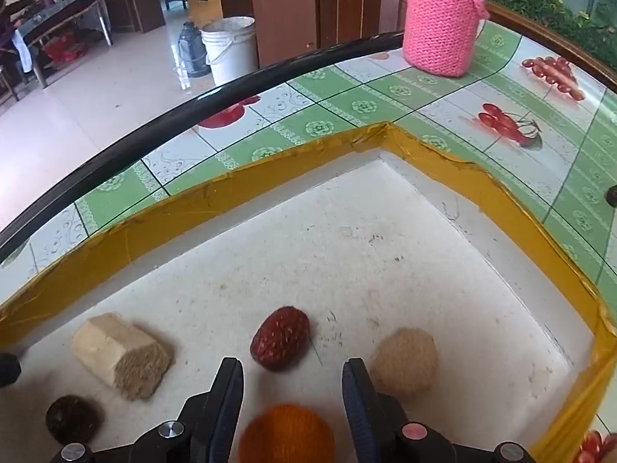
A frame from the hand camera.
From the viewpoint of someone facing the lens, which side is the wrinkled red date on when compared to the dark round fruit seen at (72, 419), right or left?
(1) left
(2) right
1

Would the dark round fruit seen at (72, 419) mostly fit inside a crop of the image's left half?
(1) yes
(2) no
1

